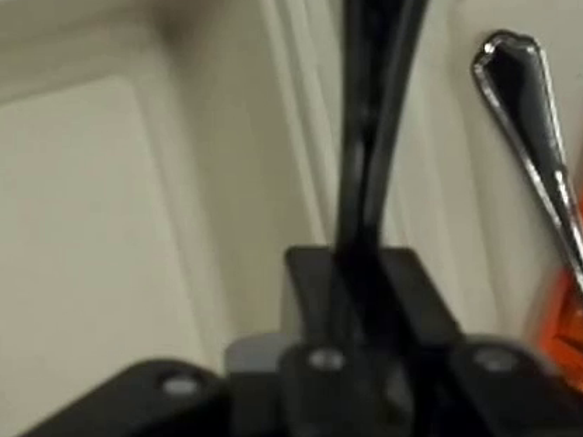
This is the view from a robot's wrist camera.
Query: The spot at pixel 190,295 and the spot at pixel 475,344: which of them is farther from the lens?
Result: spot at pixel 190,295
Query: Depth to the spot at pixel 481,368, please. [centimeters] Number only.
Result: 12.9
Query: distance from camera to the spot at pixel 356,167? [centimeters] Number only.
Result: 16.1
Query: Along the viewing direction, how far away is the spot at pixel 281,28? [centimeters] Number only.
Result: 27.4
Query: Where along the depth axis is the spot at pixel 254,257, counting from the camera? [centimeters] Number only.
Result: 31.2
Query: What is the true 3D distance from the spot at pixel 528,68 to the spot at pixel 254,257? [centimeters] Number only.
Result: 9.6
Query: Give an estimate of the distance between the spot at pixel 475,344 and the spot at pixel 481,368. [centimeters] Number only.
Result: 0.7
